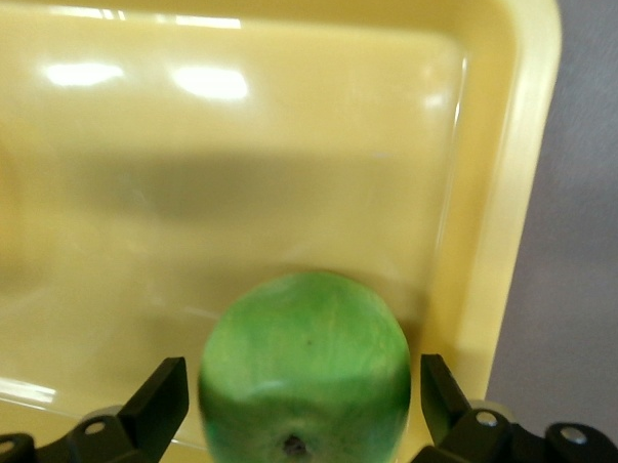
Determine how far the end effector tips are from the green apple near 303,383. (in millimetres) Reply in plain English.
The gap from the gripper tips to the green apple near 303,383 is around 48 millimetres.

